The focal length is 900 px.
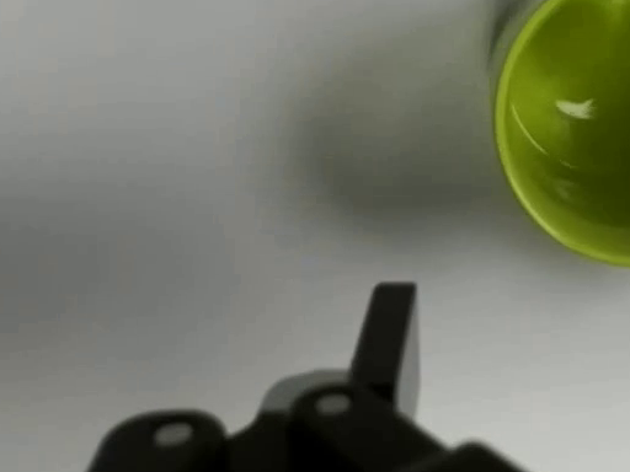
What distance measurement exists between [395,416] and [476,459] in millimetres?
20

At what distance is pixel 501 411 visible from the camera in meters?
0.38

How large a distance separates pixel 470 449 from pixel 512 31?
0.20 meters

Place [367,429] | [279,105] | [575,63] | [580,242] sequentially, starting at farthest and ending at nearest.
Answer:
[279,105] → [575,63] → [580,242] → [367,429]

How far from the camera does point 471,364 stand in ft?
1.21

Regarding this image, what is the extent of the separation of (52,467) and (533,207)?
25.6 cm

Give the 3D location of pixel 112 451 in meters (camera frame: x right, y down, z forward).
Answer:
(-0.023, 0.025, 0.113)

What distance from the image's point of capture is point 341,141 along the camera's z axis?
0.35m

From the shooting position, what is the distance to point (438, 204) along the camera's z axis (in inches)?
13.79

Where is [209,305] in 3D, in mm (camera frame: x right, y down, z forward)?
(-40, 28, 380)

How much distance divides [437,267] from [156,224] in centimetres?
11.1

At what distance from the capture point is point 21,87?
1.191ft

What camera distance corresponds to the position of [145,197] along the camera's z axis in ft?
1.21

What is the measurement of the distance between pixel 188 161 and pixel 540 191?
0.460 feet

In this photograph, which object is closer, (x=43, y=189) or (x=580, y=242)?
(x=580, y=242)

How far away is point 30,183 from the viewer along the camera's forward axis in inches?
14.77

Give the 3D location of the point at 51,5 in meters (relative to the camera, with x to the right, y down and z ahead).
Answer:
(-0.093, -0.084, 0.351)

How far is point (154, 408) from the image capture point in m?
0.40

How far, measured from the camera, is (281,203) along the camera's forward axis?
361 mm

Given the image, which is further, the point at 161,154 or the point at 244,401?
the point at 244,401

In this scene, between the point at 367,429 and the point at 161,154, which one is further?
the point at 161,154

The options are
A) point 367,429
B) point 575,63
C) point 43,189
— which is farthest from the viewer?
point 43,189

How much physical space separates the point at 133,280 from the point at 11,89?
0.279 ft
